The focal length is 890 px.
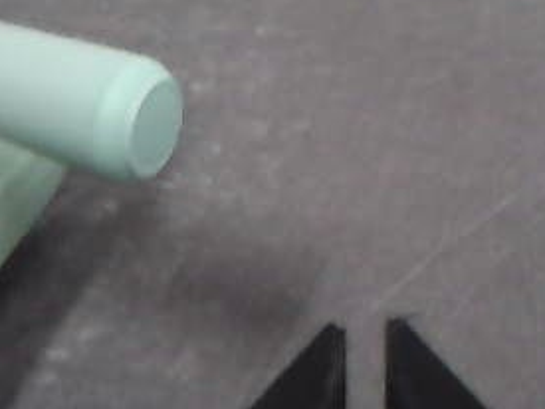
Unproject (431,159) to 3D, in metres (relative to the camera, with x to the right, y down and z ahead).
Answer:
(0.077, -0.021, 0.428)

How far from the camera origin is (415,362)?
108mm

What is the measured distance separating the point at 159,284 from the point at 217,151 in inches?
3.89

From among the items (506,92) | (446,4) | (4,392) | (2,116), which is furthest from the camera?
(446,4)

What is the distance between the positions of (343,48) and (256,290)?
23.0 centimetres

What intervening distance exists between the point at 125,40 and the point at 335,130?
0.490 feet

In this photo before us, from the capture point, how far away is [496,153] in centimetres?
43.7

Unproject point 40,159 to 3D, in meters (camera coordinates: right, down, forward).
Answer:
(-0.079, -0.016, 0.317)

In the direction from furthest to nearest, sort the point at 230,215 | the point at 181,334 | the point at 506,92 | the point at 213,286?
the point at 506,92, the point at 230,215, the point at 213,286, the point at 181,334

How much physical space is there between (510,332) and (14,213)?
0.591ft

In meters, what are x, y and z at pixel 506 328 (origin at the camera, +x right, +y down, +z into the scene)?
(0.087, 0.046, 0.331)

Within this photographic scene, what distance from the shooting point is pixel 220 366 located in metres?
0.311

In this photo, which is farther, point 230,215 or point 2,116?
point 230,215

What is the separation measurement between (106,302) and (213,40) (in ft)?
0.773

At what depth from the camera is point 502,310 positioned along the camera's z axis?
0.339 meters

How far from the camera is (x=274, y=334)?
32.5 centimetres

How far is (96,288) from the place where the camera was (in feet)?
1.120

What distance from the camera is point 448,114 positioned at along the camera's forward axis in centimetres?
46.9

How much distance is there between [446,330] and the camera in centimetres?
32.9

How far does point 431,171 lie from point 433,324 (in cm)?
10.7

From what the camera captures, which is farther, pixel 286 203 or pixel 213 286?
pixel 286 203

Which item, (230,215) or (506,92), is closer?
(230,215)

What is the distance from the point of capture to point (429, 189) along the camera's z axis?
40.6 cm
